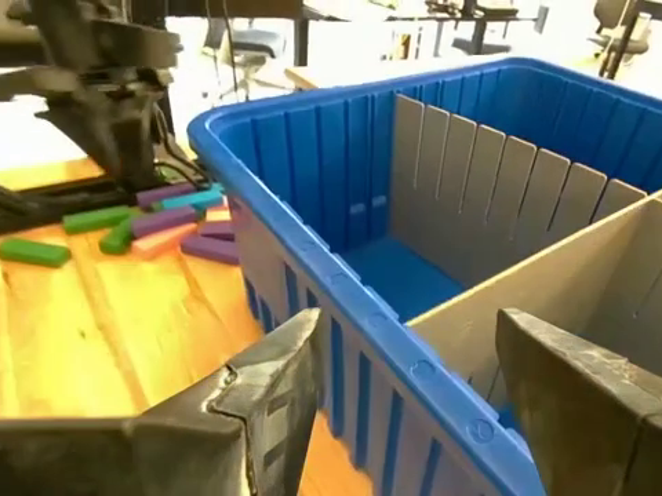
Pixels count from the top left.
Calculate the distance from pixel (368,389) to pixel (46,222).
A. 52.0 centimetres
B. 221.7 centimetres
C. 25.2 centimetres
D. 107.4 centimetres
A. 52.0 centimetres

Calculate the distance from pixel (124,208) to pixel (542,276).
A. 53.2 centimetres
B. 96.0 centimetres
A. 53.2 centimetres

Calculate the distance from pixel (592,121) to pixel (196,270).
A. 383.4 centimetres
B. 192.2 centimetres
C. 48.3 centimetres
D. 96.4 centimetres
C. 48.3 centimetres

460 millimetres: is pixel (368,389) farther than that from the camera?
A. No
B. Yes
A. No

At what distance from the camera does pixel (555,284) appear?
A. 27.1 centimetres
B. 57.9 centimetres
A. 27.1 centimetres

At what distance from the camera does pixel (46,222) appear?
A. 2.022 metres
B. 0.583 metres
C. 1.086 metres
B. 0.583 metres

